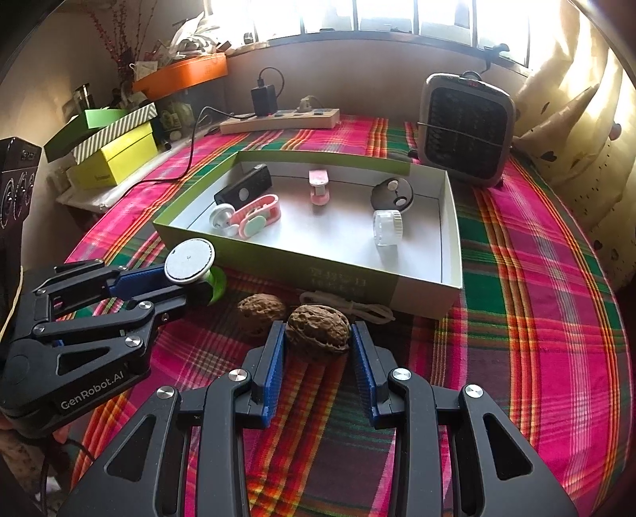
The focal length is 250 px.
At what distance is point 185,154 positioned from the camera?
403mm

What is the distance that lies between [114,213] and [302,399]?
39.3cm

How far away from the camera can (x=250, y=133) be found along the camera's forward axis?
1.421 feet

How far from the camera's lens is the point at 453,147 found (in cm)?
22.7

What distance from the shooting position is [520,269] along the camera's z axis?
0.16 meters

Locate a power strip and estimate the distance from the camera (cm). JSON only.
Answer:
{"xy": [278, 119], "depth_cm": 41.3}

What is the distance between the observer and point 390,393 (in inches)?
2.81

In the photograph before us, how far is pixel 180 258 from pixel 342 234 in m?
0.13

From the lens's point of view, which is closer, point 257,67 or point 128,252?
point 128,252

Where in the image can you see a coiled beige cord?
(350,306)

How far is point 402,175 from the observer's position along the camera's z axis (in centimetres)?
22.3

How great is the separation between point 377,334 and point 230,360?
92 millimetres

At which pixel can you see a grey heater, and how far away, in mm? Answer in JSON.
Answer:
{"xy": [465, 129], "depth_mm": 205}

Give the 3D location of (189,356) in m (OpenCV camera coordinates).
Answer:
(-0.084, 0.059, 0.139)

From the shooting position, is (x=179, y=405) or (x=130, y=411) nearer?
(x=179, y=405)

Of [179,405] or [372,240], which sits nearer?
[179,405]

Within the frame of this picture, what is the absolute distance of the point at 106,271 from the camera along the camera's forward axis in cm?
11.4

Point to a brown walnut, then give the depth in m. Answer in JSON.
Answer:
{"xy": [318, 328], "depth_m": 0.105}

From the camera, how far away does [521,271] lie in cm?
15.9

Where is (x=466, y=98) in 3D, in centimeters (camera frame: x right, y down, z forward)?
(16.3, -18.3, 18.1)

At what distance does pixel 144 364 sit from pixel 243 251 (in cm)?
9.6
